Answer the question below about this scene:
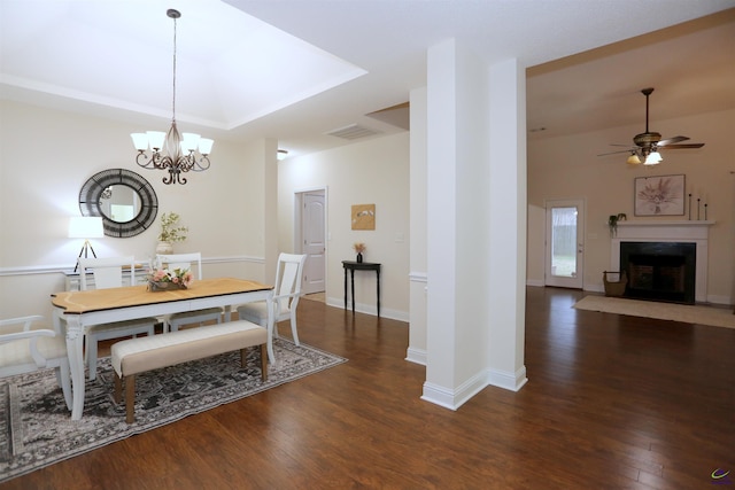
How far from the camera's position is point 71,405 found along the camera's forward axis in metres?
2.60

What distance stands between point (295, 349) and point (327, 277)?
8.49 ft

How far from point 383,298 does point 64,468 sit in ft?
13.6

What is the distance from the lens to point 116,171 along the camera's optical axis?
466 centimetres

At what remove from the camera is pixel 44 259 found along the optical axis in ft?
13.6

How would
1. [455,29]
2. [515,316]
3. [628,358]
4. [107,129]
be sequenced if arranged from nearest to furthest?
[455,29] → [515,316] → [628,358] → [107,129]

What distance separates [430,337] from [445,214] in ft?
3.20

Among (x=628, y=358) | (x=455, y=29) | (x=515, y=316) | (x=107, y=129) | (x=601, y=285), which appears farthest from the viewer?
(x=601, y=285)

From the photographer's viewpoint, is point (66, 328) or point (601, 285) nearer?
point (66, 328)

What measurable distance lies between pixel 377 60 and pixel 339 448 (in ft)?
9.55

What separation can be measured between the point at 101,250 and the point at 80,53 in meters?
2.25

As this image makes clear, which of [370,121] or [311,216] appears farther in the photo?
[311,216]

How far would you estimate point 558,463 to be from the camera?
6.75 ft

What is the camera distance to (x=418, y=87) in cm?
359

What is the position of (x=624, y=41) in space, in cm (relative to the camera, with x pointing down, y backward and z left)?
(-202, -362, -255)

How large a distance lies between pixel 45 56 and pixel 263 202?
2.77 metres

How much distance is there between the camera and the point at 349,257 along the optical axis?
6191 mm

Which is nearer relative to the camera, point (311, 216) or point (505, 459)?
point (505, 459)

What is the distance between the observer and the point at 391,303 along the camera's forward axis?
18.2 ft

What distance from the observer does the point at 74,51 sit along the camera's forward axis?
3.61 metres

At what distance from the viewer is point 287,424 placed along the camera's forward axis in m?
2.49

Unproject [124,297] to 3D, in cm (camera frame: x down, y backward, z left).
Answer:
(42, -286, 191)

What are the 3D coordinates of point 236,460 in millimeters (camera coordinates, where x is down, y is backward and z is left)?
(1241, -2092, 756)
